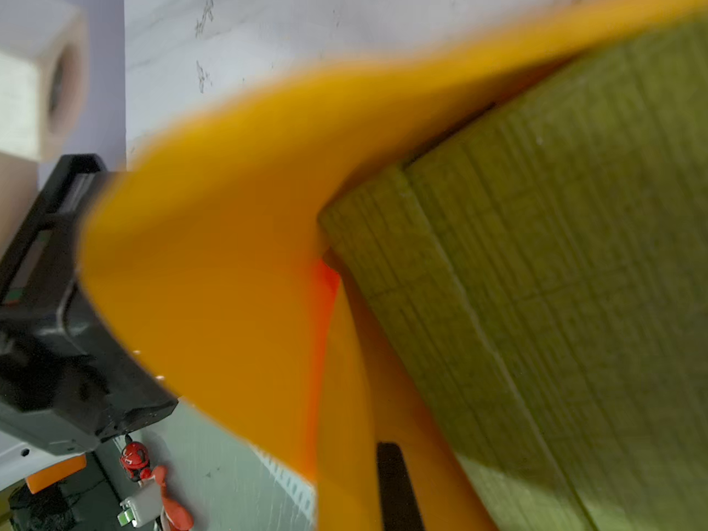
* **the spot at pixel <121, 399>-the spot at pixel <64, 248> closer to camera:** The spot at pixel <64, 248>.
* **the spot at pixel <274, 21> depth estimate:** 304 mm.
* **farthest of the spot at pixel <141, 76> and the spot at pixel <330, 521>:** The spot at pixel <141, 76>.
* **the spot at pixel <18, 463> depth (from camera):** 325 mm.
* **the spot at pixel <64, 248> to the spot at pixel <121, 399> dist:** 61 mm.
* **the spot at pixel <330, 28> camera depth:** 270 mm.
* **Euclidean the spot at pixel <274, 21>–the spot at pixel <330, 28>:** 64 mm.
